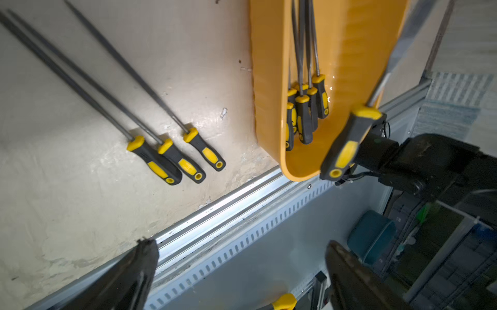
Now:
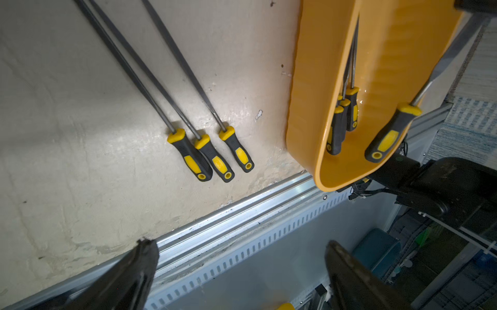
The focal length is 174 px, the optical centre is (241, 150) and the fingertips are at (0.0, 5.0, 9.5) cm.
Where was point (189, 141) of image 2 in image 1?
[150, 147]
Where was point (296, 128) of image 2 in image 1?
[262, 122]
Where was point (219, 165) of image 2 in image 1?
[187, 167]
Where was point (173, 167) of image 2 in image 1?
[140, 174]
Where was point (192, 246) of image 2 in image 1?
[175, 249]
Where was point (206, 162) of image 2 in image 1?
[173, 166]
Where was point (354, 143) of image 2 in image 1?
[328, 130]
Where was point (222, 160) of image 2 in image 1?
[189, 162]
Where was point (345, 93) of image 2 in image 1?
[312, 82]
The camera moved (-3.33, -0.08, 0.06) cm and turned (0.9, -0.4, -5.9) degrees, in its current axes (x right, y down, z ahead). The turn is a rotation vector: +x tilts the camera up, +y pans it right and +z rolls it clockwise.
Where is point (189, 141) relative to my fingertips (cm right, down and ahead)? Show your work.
Match in image 1: (150, 147)
Lens distortion: small
Without the rotation = (150, 147) rotated by (-0.9, 0.4, 5.9) degrees = (152, 140)
Shift in x = 152 - 189 = -37 px
Pixels from centre = 152 - 241 = -89 px
Depth = (focal length × move right - pixels from centre × move ahead) / shift = (174 × (-3.33) - (-89) × 0.06) / (-37) = (-579.42 - (-5.34)) / (-37) = -574.08 / (-37) = 15.5 cm
Right of the camera = (x - centre x) × depth / focal length = (189 - 241) × 15.5 / 174 = -4.6 cm
Down from the camera = (y - centre y) × depth / focal length = (141 - 150) × 15.5 / 174 = -0.8 cm
From the fingertips = (right, down, depth) - fingertips = (-4.6, -0.8, 15.5) - (0.0, 5.0, 9.5) = (-4.6, -5.8, 6.0) cm
If I closed now, would that point be between the fingertips? no
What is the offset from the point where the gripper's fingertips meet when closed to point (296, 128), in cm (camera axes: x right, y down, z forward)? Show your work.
Match in image 1: (262, 122)
Lens distortion: small
Without the rotation = (262, 122) rotated by (-0.9, 0.4, 5.9) degrees = (266, 127)
Shift in x = 266 - 296 = -30 px
Pixels from centre = 266 - 241 = 25 px
Depth = (focal length × move right - pixels from centre × move ahead) / shift = (174 × (-3.33) - 25 × 0.06) / (-30) = (-579.42 - 1.5) / (-30) = -580.92 / (-30) = 19.4 cm
Right of the camera = (x - centre x) × depth / focal length = (296 - 241) × 19.4 / 174 = 6.1 cm
Down from the camera = (y - centre y) × depth / focal length = (128 - 150) × 19.4 / 174 = -2.5 cm
From the fingertips = (right, down, depth) - fingertips = (6.1, -2.5, 19.4) - (0.0, 5.0, 9.5) = (6.1, -7.5, 9.9) cm
If I closed now, would that point be between the fingertips? no
